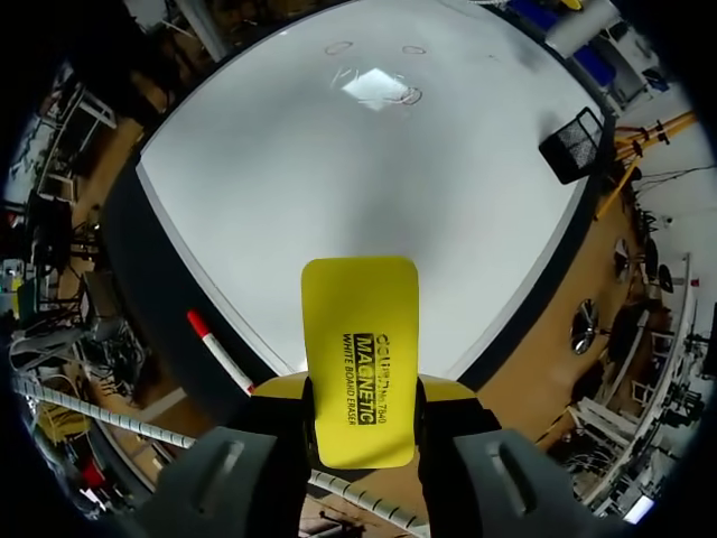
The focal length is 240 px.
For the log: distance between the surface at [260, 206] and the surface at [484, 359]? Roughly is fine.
about 312mm
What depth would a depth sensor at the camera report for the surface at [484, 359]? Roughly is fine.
about 244mm
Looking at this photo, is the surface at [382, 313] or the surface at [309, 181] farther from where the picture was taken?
the surface at [309, 181]
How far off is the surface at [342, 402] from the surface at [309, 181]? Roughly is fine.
about 219mm
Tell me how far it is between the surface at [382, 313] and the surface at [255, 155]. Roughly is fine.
about 252mm
